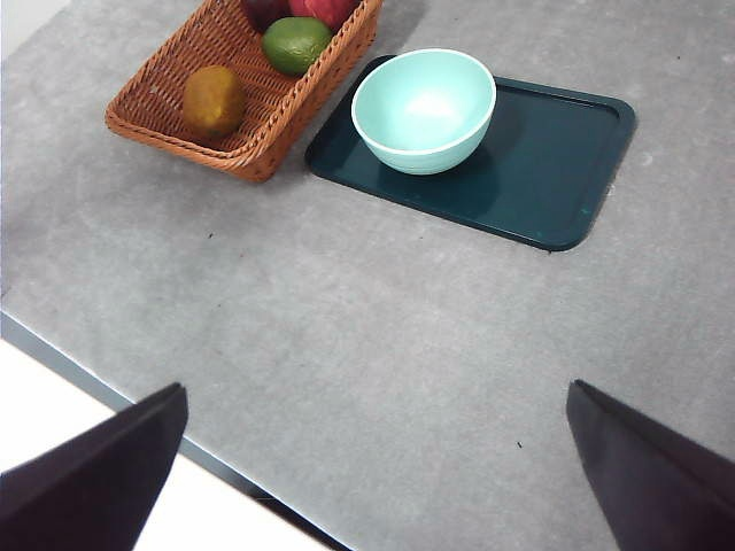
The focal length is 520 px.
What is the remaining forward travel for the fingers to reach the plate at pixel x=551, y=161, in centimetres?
~34.2 centimetres
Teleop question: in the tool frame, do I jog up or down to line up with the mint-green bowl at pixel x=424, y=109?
Up
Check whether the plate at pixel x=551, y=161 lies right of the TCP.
Yep
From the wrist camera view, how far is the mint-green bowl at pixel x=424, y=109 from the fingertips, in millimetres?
~399 millimetres
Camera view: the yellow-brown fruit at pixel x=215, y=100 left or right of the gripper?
Left
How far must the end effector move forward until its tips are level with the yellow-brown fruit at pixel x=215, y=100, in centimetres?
~41.5 centimetres
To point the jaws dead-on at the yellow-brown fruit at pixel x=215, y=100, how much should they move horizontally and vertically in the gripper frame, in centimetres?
15.3 centimetres to the left; 4.7 centimetres up
